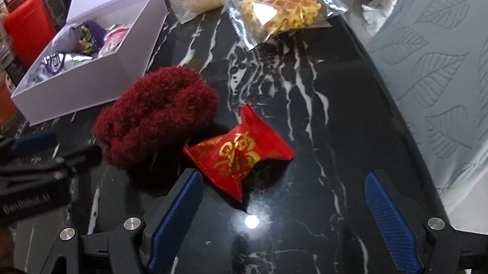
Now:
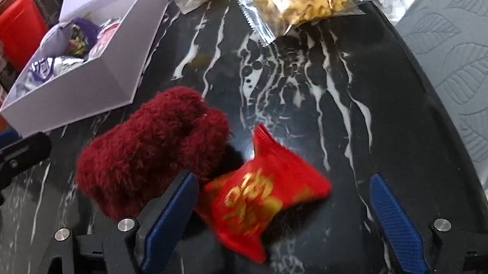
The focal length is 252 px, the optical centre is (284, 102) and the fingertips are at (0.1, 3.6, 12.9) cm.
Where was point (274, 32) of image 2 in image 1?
[256, 40]
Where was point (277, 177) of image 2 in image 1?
[257, 138]
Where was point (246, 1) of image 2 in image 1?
[235, 14]
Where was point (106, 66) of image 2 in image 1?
[118, 62]
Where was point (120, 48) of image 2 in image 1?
[129, 49]
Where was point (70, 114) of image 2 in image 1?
[78, 103]
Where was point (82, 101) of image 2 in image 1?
[90, 92]
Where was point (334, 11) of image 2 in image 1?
[306, 24]
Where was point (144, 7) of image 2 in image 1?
[148, 16]
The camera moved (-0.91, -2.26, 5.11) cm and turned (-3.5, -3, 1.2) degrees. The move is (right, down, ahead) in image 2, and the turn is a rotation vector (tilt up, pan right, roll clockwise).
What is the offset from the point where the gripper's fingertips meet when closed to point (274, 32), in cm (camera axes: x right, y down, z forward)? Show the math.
Match in image 1: (256, 40)
Lens distortion: small
Corrected for the turn = (256, 40) rotated by (3.5, 3, -1.2) degrees = (267, 24)
Parallax in y = 24 − 32 = -8 px, too small to triangulate
Estimated depth ≈ 19.7 cm
Right of the camera ≈ -0.8 cm
Down from the camera ≈ -5.7 cm
Offset = (right, down, depth) − fingertips = (-0.8, -5.7, 19.7) − (0.1, 3.6, 12.9) = (-0.9, -9.3, 6.8) cm
If I closed now, would that point be between the fingertips? no
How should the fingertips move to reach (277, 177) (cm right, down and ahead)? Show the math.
Match in image 1: (257, 138)
Lens distortion: small
Corrected for the turn = (257, 138) rotated by (3.5, 3, -1.2) degrees = (271, 123)
Parallax in y = 123 − 177 = -54 px
Pixels from centre = 123 − 102 = 21 px
Depth = (focal length × move down − pixels from centre × move ahead) / parallax = (252 × (-2.26) − 21 × 5.11) / (-54) = (-569.52 − 107.31) / (-54) = -676.83 / (-54) = 12.5 cm
Right of the camera = (x − centre x) × depth / focal length = (277 − 284) × 12.5 / 252 = -0.3 cm
Down from the camera = (y − centre y) × depth / focal length = (177 − 102) × 12.5 / 252 = 3.7 cm
Offset = (right, down, depth) − fingertips = (-0.3, 3.7, 12.5) − (0.1, 3.6, 12.9) = (-0.4, 0.1, -0.4) cm
If I closed now, would that point be between the fingertips? yes
